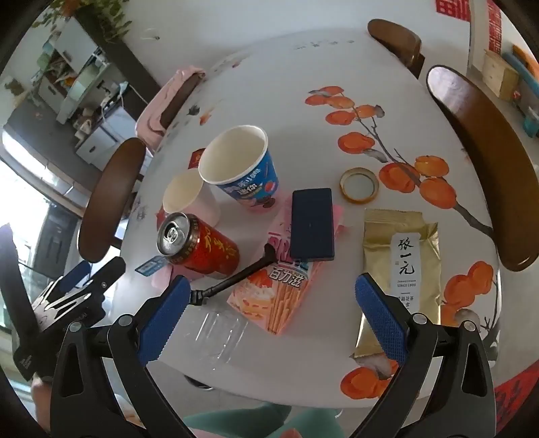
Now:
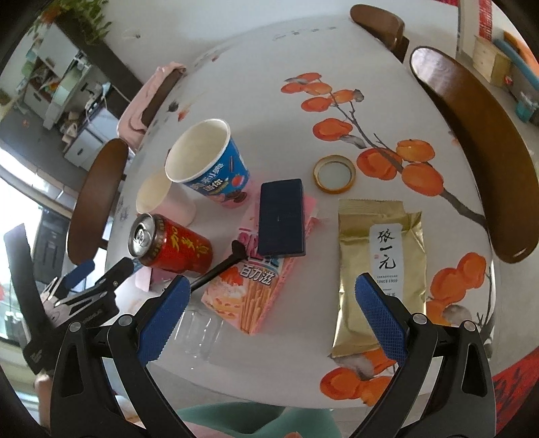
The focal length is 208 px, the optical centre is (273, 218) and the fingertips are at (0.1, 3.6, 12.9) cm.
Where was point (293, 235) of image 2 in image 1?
[324, 240]
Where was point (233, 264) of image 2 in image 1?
[263, 267]
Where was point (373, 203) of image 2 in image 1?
[396, 213]
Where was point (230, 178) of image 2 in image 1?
[264, 183]
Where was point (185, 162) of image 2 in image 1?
[220, 165]
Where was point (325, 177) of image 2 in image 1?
[350, 187]
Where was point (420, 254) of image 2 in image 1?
[435, 261]
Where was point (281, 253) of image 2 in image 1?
[311, 257]
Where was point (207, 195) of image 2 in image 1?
[238, 198]
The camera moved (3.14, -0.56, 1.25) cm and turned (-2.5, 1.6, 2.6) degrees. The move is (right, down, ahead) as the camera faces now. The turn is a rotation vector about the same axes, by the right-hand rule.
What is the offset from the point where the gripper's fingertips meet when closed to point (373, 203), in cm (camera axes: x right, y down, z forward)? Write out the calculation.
Same point in image 1: (396, 213)
Lens distortion: too large to triangulate
Depth by eye: about 20.9 cm
Right of the camera: about 11.0 cm
Down from the camera: about -1.7 cm
Offset = (right, down, depth) - fingertips = (11.0, -1.7, 20.9) - (0.1, 3.6, 12.9) = (10.9, -5.3, 8.0) cm
If I closed now, would that point be between the fingertips? no
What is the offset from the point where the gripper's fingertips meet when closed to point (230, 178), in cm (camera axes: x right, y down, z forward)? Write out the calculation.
Same point in image 1: (264, 183)
Lens distortion: small
Corrected for the turn = (264, 183) rotated by (2.5, -1.6, -2.6) degrees = (256, 174)
Shift in x = 256 - 230 = 26 px
Pixels from centre = 256 - 273 = -17 px
Depth = (focal length * move right - pixels from centre * move ahead) / shift = (208 * 3.14 - (-17) * 1.25) / 26 = (653.12 - (-21.25)) / 26 = 674.37 / 26 = 25.9 cm
Right of the camera: about -5.5 cm
Down from the camera: about -5.1 cm
Offset = (right, down, depth) - fingertips = (-5.5, -5.1, 25.9) - (0.1, 3.6, 12.9) = (-5.6, -8.7, 13.0) cm
If I closed now, would that point be between the fingertips? no
